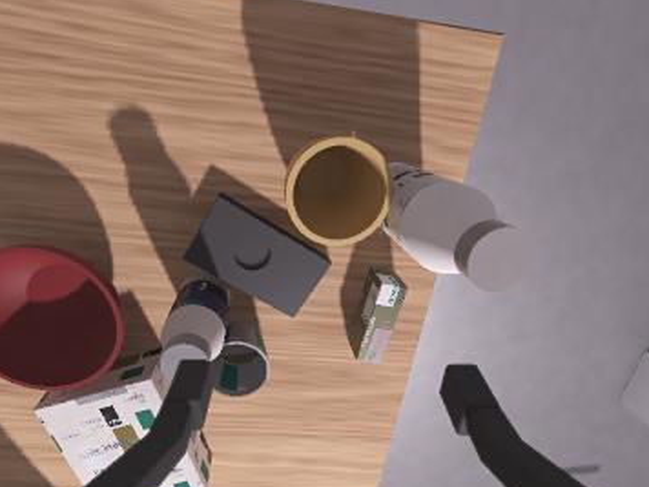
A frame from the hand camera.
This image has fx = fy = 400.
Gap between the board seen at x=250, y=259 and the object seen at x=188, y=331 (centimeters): 0.6 cm
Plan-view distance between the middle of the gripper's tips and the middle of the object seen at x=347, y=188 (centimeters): 4.0 cm
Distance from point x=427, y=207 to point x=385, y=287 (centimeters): 10.8 cm
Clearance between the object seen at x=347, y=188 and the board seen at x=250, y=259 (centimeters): 2.3 cm
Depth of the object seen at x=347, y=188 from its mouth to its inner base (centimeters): 7.1 cm
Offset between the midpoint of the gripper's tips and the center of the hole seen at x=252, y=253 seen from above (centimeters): 3.8 cm
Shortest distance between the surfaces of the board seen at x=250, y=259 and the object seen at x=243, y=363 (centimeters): 2.8 cm
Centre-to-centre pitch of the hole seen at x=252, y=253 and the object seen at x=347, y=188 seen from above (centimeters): 7.8 cm
